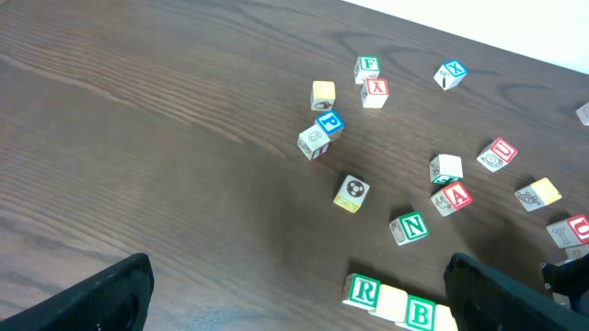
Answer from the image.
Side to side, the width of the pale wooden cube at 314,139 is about 3.8 centimetres.
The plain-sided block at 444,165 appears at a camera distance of 38.3 centimetres.
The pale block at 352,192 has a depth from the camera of 35.4 centimetres.
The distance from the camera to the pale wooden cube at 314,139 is 38.1 centimetres.
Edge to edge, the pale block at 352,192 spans 2.9 centimetres.
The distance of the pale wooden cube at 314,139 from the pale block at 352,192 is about 8.3 centimetres.
